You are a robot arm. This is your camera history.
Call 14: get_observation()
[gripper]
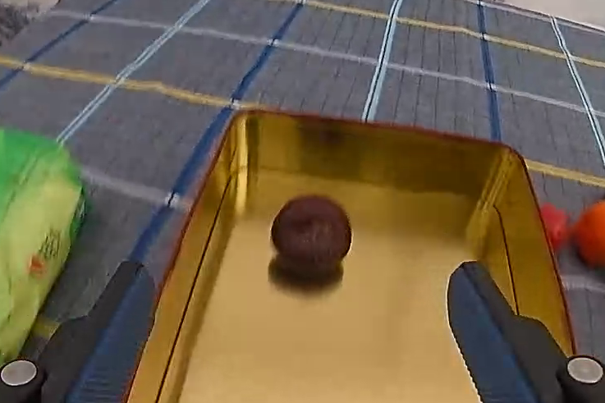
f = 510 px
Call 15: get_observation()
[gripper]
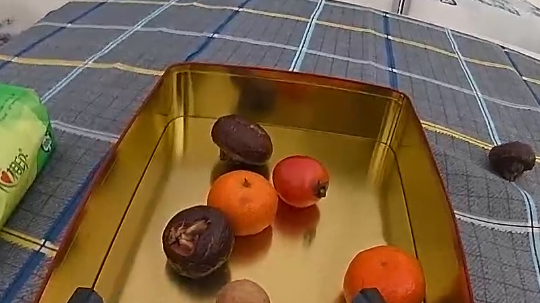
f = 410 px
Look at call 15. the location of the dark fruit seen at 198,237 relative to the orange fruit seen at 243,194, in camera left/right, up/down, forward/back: 2.2 centimeters left, 2.0 centimeters down and 1.9 centimeters back
